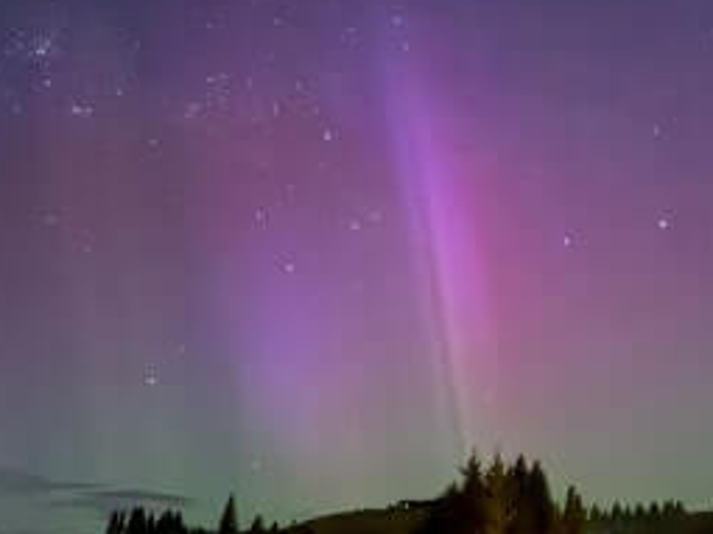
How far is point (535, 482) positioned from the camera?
7230cm

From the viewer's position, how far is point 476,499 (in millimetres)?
68091

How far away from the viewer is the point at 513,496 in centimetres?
6882

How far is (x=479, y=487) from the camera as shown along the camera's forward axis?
6845cm
